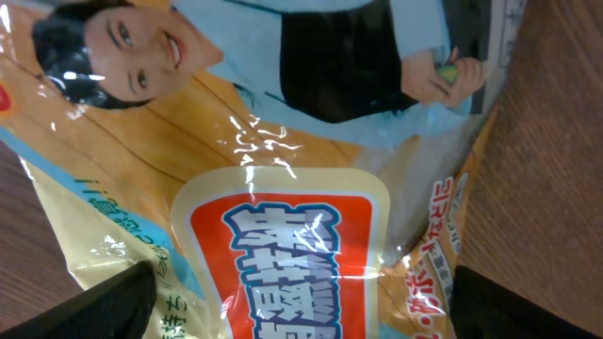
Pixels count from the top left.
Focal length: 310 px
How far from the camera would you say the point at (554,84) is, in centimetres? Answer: Its depth is about 9.5 centimetres.
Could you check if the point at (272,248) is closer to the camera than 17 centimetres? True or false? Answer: true
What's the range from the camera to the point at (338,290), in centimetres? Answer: Around 7.6 centimetres.
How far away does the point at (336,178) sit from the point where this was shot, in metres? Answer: Estimated at 0.062 metres.
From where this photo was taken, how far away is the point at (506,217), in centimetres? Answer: That's 11.1 centimetres.
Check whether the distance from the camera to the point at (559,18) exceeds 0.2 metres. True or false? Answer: false
